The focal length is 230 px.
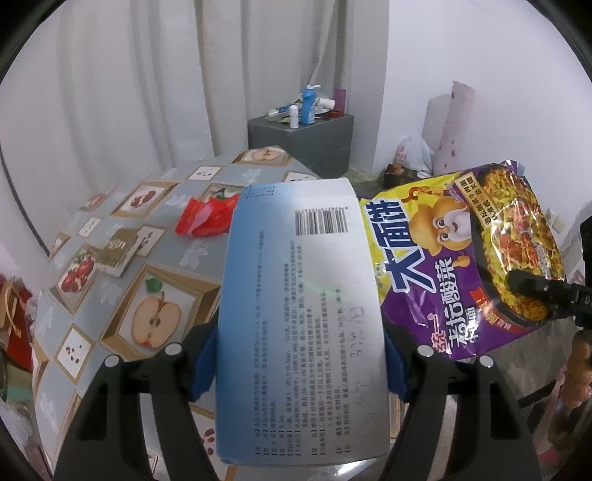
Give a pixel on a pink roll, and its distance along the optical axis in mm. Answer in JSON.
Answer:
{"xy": [455, 126], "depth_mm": 1025}

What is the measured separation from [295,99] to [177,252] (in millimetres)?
1251

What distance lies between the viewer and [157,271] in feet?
0.85

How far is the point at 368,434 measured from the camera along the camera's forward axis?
6.2cm

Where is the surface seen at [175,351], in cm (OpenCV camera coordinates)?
(-4.5, 3.9, 7.1)

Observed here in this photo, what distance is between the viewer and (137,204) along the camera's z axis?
14.77 inches

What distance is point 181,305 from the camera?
22.6 cm

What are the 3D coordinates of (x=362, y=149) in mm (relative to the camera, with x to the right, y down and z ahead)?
(418, -626, 1306)

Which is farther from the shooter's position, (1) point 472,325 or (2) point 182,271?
(2) point 182,271

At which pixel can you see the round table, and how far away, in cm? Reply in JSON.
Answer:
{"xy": [185, 259], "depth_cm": 27.4}

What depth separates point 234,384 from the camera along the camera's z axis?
78 mm

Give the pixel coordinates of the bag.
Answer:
(455, 266)

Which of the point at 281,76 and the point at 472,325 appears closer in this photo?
the point at 472,325

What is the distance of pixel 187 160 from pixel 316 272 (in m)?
1.10

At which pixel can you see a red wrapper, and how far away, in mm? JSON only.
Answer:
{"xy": [207, 218], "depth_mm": 298}

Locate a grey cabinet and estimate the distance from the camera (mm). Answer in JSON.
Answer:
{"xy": [300, 144], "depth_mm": 938}

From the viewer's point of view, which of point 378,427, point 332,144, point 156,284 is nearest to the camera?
point 378,427

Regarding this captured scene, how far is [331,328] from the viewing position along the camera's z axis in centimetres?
8.9

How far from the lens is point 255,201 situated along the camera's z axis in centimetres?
13.2

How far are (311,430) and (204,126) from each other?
3.664ft

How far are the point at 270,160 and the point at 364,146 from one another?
1.04m

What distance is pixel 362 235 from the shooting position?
4.47 inches
